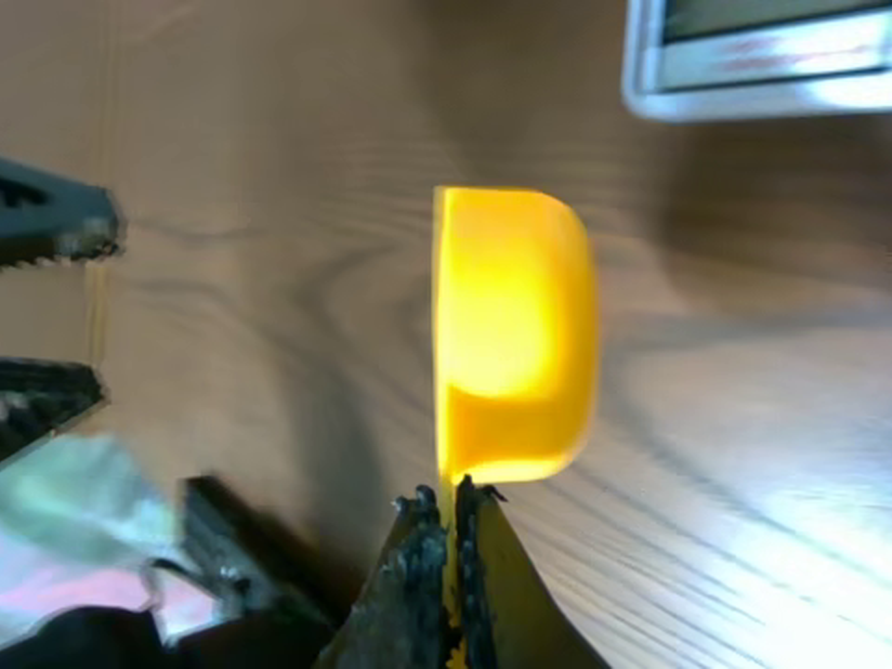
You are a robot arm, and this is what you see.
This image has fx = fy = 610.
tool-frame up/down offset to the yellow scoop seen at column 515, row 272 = 3.6 centimetres up
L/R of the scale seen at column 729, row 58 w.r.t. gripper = right
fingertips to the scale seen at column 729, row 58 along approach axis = 11.3 centimetres
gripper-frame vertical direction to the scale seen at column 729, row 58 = up
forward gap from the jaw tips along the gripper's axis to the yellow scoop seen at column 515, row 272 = 2.9 centimetres
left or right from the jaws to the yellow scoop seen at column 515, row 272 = right
